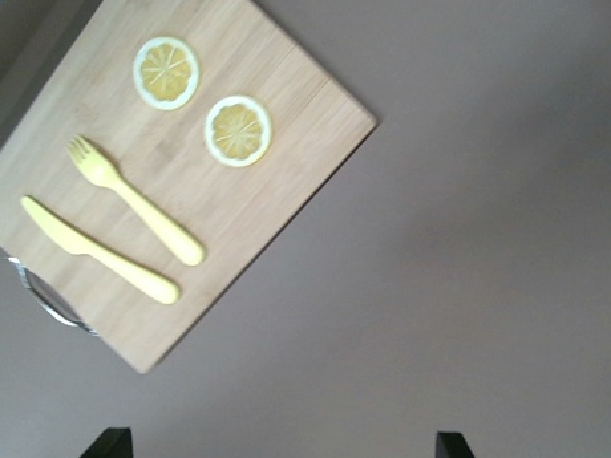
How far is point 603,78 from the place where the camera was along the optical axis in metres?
0.407

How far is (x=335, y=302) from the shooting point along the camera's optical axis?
474 millimetres

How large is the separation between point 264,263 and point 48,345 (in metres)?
0.250

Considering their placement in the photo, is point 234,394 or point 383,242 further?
point 234,394

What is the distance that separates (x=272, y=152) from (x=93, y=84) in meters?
0.171

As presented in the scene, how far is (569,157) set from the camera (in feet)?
1.379

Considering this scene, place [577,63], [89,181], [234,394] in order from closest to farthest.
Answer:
[577,63]
[89,181]
[234,394]

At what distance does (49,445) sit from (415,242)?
447mm

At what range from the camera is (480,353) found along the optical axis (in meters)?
0.460

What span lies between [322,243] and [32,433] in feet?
1.262

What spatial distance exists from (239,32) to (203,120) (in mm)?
78

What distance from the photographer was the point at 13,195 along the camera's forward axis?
49.5 cm

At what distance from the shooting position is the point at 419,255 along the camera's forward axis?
45.5 centimetres

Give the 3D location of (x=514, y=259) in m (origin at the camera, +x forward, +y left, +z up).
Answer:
(0.441, -0.183, -0.027)

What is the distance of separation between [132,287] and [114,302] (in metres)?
0.025

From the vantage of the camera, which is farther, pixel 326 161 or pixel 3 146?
pixel 3 146

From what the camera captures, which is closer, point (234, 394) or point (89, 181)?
point (89, 181)

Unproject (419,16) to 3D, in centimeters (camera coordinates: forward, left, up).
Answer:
(42.2, -9.3, 17.2)

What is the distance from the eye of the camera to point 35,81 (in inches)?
19.14

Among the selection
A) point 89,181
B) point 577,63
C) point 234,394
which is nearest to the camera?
point 577,63

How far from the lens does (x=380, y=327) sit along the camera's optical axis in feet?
1.547

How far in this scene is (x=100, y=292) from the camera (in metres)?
0.496

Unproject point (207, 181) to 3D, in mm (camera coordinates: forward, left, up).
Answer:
(460, 86, 42)
